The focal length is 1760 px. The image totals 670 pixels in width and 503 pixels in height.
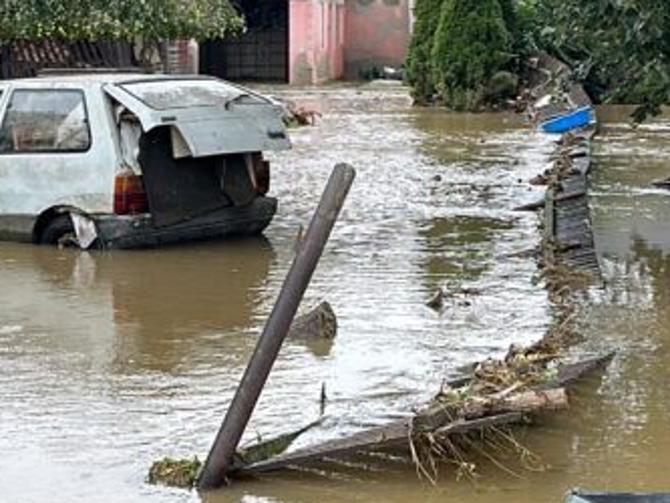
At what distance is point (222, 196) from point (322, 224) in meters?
7.56

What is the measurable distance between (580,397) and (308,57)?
1435 inches

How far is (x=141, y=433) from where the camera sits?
8.16m

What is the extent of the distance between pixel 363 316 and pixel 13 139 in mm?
4082

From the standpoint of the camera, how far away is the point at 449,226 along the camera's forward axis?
15.8m

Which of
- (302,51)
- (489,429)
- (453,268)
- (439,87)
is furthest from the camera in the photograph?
(302,51)

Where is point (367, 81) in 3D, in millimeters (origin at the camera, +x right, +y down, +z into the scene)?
(840, -4430, 45858)

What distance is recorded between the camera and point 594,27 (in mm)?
12079

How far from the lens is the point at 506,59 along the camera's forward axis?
110 feet

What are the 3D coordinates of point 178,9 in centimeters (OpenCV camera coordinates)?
(-275, -425, 3088)

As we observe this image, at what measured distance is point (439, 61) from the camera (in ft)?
108

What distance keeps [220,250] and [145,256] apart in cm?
74

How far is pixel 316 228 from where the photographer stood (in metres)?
6.88

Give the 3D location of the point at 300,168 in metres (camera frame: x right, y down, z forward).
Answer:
(-0.41, -1.00, 21.03)

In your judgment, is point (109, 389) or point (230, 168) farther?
point (230, 168)

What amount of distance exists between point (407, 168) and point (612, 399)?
12630mm

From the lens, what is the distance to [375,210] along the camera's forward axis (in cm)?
1700

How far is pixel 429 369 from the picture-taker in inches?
375

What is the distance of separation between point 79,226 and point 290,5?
31126 millimetres

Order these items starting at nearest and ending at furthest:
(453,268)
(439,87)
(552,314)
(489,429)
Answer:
(489,429) → (552,314) → (453,268) → (439,87)

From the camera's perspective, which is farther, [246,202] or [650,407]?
[246,202]

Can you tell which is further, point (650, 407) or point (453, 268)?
point (453, 268)

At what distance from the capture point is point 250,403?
6931 mm
